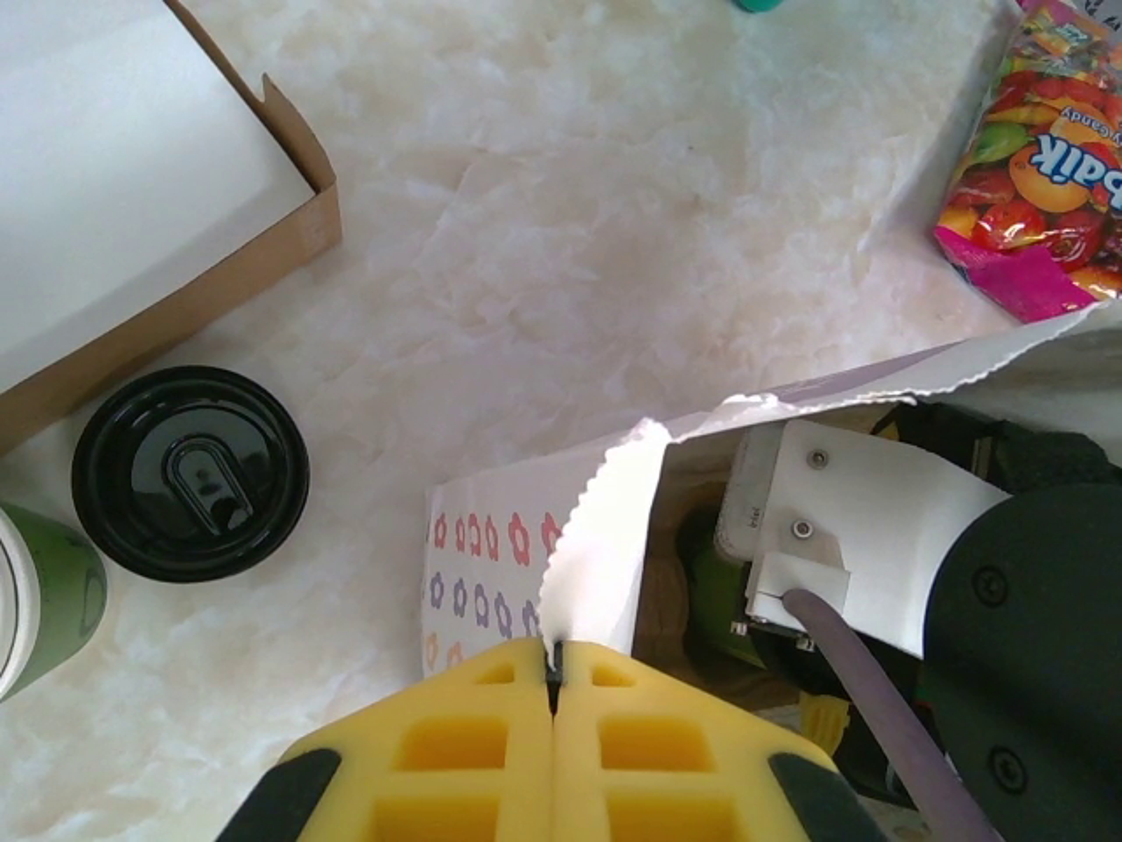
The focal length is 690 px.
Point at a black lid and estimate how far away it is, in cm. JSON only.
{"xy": [188, 478], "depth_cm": 29.8}
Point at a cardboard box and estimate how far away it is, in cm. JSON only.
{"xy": [53, 393], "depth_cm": 27.8}
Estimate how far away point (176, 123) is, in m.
0.32
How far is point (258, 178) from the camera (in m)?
0.32
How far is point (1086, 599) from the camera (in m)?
0.09
